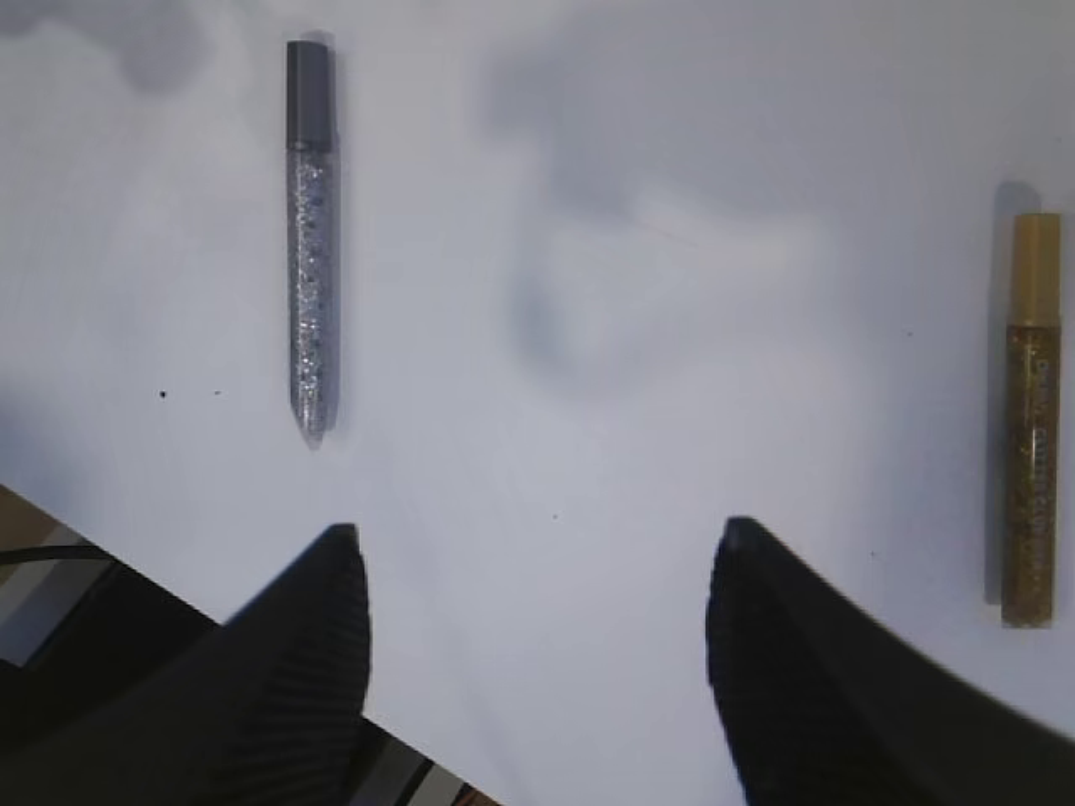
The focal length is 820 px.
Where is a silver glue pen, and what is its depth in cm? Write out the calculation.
Position in the image: (308, 234)
Opposite edges: (314, 41), (314, 444)
Span in pixels = 444 - 41 = 403 px
Real span ≈ 12.9 cm
Depth = focal length × real span / span in pixels = 820 × 12.9 / 403 = 26.2 cm
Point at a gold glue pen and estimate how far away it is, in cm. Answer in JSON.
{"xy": [1025, 420], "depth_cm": 24.5}
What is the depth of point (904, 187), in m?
0.247
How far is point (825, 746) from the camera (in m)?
0.079
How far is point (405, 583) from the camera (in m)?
0.296
